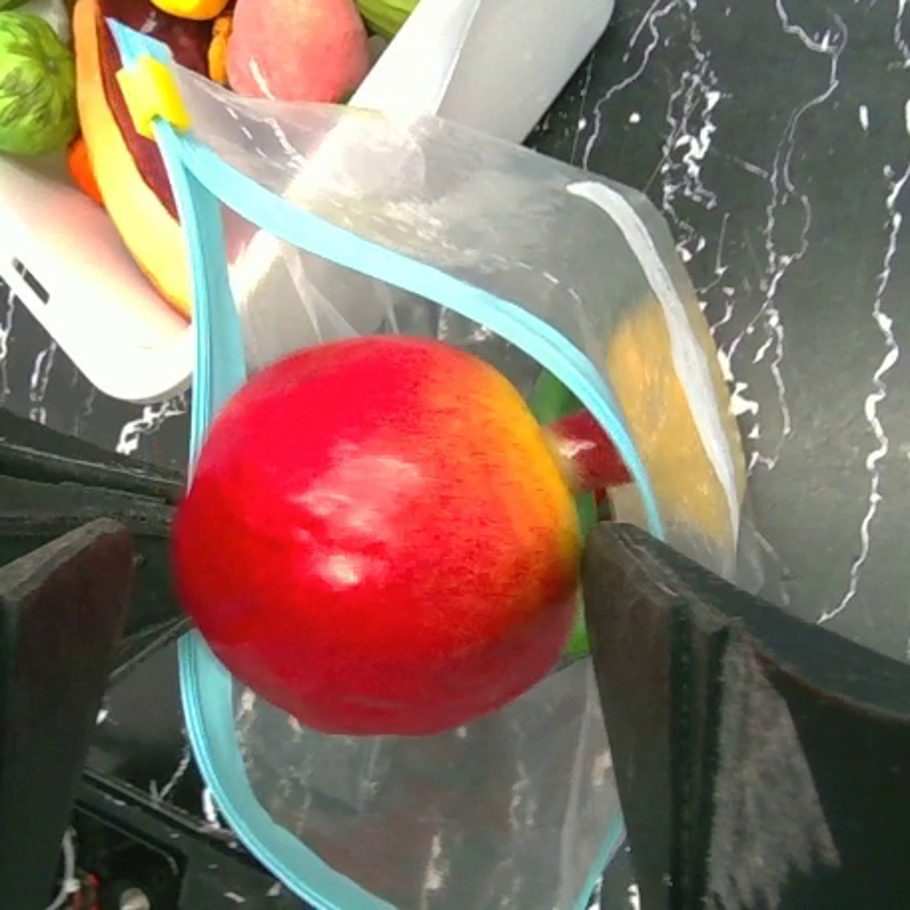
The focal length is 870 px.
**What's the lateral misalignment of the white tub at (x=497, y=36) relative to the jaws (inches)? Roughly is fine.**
2 right

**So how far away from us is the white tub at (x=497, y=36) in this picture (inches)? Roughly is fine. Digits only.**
14

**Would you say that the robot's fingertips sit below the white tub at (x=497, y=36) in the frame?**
yes

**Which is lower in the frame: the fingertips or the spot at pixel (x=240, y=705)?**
the spot at pixel (x=240, y=705)

